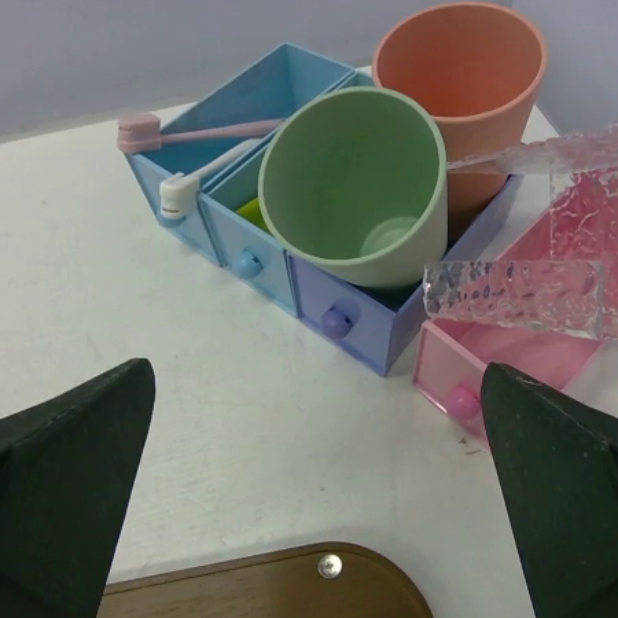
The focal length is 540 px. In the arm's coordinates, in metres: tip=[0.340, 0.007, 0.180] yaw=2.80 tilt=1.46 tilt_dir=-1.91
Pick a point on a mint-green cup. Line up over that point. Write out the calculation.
Mint-green cup: pixel (352, 172)
Going straight down, the gripper lands at: (344, 524)
Error right in the image ≈ 0.012 m
Error up in the image ≈ 0.163 m
Image right, in the arm's axes = (cos(yaw), sin(yaw)) = (cos(2.80), sin(2.80)) = (-0.942, 0.335)
Image up, in the arm's axes = (-sin(yaw), cos(yaw)) = (-0.335, -0.942)
Move = error right × image right + error up × image up = 0.012 × (-0.942, 0.335) + 0.163 × (-0.335, -0.942) = (-0.066, -0.150) m
New position = tip + move = (0.340, 0.007) + (-0.066, -0.150) = (0.274, -0.143) m
Distance to move = √((-0.066)² + (-0.150)²) = 0.164 m
Lined up before the move (within 0.02 m)? 0.164 ≥ 0.02, so no
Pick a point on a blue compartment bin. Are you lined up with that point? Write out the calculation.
Blue compartment bin: pixel (291, 76)
Going straight down, the gripper lands at: (344, 524)
Error right in the image ≈ -0.036 m
Error up in the image ≈ 0.345 m
Image right, in the arm's axes = (cos(yaw), sin(yaw)) = (cos(2.80), sin(2.80)) = (-0.942, 0.335)
Image up, in the arm's axes = (-sin(yaw), cos(yaw)) = (-0.335, -0.942)
Move = error right × image right + error up × image up = -0.036 × (-0.942, 0.335) + 0.345 × (-0.335, -0.942) = (-0.082, -0.337) m
New position = tip + move = (0.340, 0.007) + (-0.082, -0.337) = (0.258, -0.330) m
Distance to move = √((-0.082)² + (-0.337)²) = 0.347 m
Lined up (within 0.02 m)? 0.347 ≥ 0.02, so no
